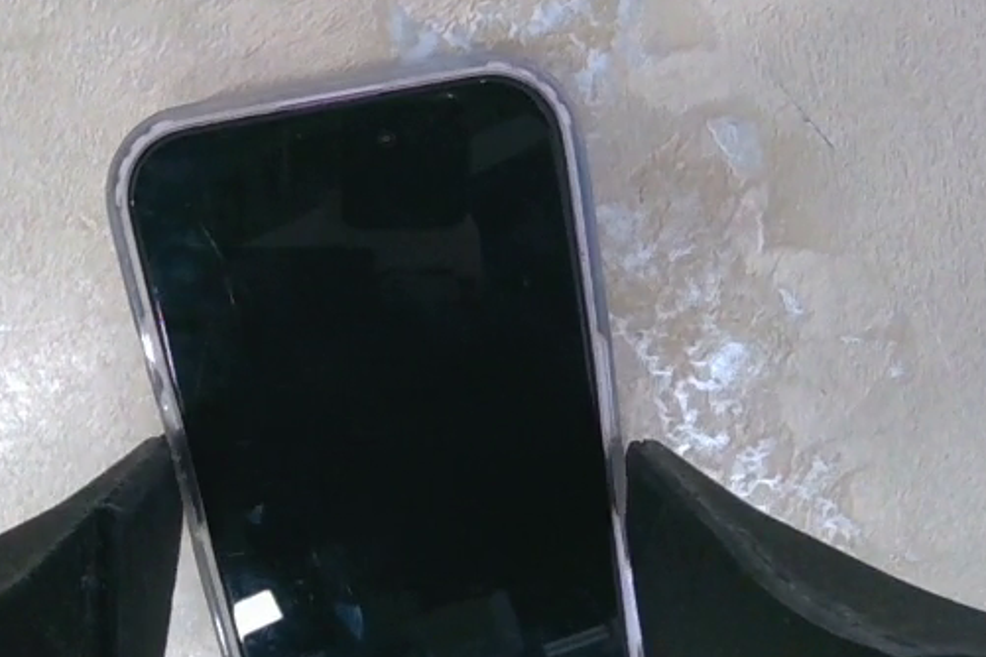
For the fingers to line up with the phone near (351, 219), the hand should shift 0.4 in left.
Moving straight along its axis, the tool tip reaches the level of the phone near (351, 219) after 0.9 in.
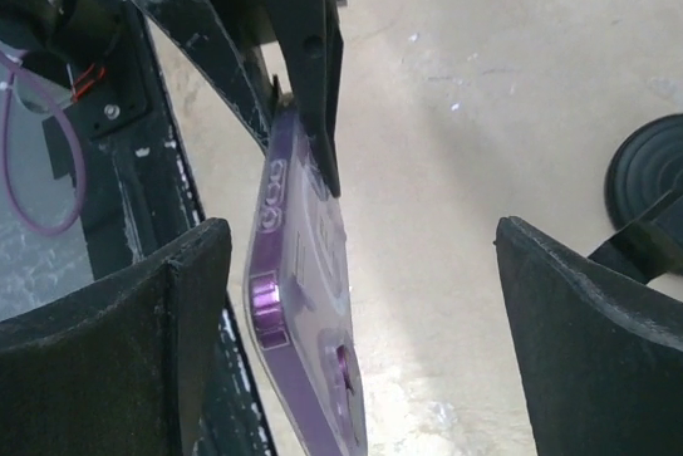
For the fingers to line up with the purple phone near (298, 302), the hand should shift 0.6 in left.
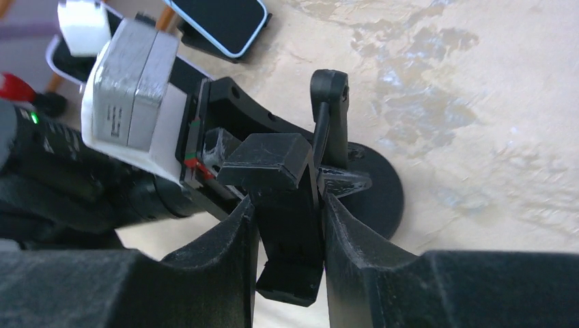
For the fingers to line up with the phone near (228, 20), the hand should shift 2.9 in left.
